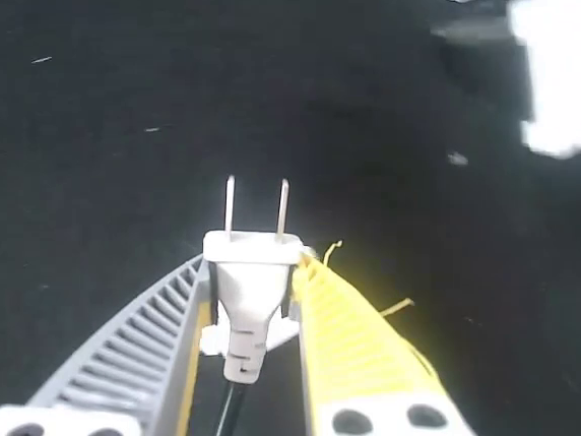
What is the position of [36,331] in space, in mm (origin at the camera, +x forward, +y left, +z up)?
(196, 109, -49)

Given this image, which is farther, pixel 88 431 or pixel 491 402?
pixel 491 402

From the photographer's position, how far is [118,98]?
225 mm

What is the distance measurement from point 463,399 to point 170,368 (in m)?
0.158

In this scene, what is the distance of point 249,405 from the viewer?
0.645ft

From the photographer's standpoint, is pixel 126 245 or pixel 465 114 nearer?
pixel 126 245

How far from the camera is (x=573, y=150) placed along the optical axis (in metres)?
0.234

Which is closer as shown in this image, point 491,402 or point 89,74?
point 491,402

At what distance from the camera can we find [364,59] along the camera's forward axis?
24.2 cm

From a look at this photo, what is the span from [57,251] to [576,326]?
0.234 m

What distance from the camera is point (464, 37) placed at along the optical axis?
0.816 ft

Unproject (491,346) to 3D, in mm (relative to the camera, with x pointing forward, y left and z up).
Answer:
(209, -88, -56)

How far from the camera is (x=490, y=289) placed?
21.5 cm

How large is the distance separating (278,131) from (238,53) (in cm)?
4.9

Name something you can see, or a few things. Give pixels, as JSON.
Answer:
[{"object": "white two-prong plug", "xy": [251, 259]}, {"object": "black cord", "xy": [224, 416]}]

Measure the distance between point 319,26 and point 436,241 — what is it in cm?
12.7

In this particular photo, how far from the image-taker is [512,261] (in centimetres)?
21.9

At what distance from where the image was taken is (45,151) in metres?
0.215
